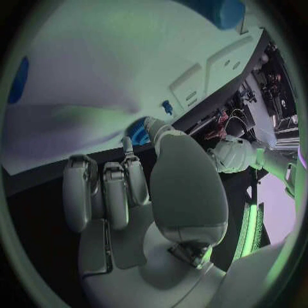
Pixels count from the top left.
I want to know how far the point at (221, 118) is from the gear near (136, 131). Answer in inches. 62.3 in
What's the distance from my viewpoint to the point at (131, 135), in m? 0.156 m
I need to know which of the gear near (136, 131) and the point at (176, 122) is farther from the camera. the point at (176, 122)
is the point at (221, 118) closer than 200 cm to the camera yes
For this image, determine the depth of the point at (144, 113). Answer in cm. 14.1 cm
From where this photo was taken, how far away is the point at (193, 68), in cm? 8.6 cm
